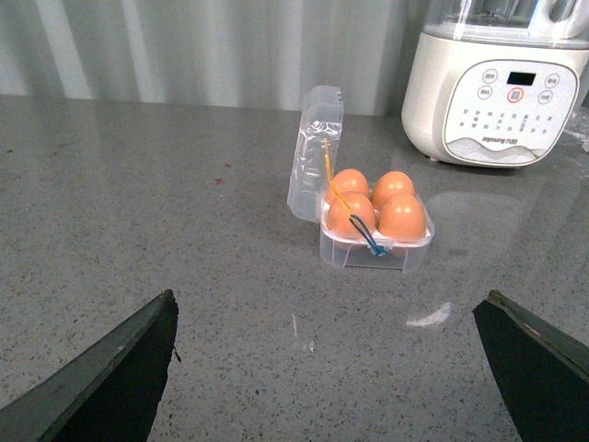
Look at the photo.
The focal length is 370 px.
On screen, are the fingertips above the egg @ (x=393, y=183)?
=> no
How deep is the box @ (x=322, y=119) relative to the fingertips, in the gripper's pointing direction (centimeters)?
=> 18.9
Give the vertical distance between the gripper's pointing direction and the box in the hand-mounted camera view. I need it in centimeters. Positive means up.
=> 0.4
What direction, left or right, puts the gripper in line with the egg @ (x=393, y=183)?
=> right
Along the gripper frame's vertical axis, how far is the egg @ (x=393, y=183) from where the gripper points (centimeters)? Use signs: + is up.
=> -6.8
